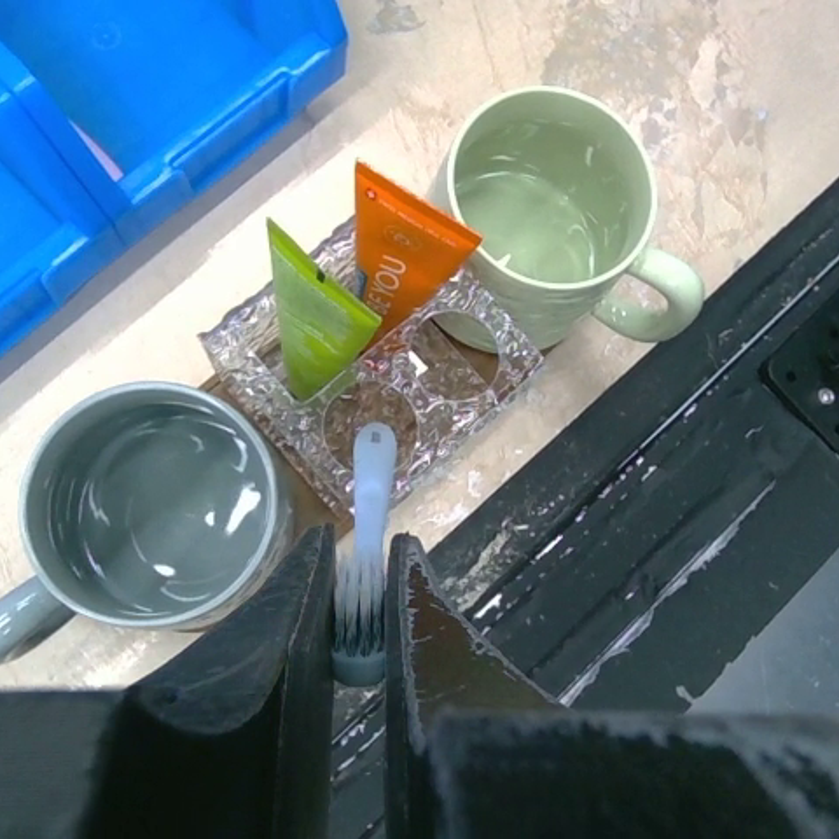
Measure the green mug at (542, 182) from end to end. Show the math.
Actual span ≈ 12.8 cm
Endpoints: (498, 98), (623, 335)
Span in the image = √((623 - 498)² + (335 - 98)²) = 268 px
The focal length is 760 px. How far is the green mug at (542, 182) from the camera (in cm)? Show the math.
Distance = focal length · actual span / span in the image = 760 · 12.8 / 268 = 36.3 cm
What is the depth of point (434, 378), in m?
0.301
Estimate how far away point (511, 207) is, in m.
0.390
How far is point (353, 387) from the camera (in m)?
0.294
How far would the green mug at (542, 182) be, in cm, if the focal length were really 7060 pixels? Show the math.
Distance = focal length · actual span / span in the image = 7060 · 12.8 / 268 = 337.2 cm
